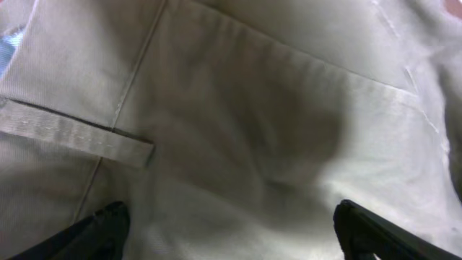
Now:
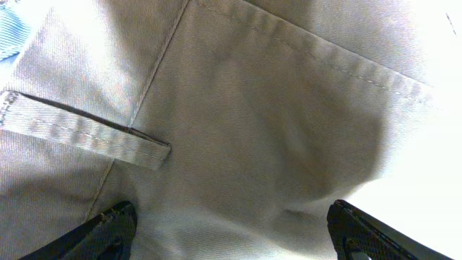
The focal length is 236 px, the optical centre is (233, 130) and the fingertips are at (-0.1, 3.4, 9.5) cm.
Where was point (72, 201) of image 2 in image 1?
[61, 202]
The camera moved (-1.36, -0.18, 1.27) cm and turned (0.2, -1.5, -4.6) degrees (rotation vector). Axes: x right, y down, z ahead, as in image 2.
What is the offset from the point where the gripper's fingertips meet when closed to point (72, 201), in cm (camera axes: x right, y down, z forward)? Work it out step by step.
Same point in image 1: (61, 202)
Lens distortion: small
Corrected for the turn = (61, 202) rotated by (-0.2, 1.5, 4.6) degrees = (65, 188)
Parallax in y = 188 - 201 = -13 px
Pixels from centre = 188 - 130 = 58 px
Depth = (focal length * move down - pixels from centre * move ahead) / parallax = (236 * (-0.18) - 58 * 1.27) / (-13) = (-42.48 - 73.66) / (-13) = -116.14 / (-13) = 8.9 cm
Right of the camera = (x - centre x) * depth / focal length = (72 - 233) * 8.9 / 236 = -6.1 cm
Down from the camera = (y - centre y) * depth / focal length = (201 - 130) * 8.9 / 236 = 2.7 cm
Offset = (right, down, depth) - fingertips = (-6.1, 2.7, 8.9) - (-0.1, 3.4, 9.5) = (-6.0, -0.7, -0.6) cm
Between the fingers? no
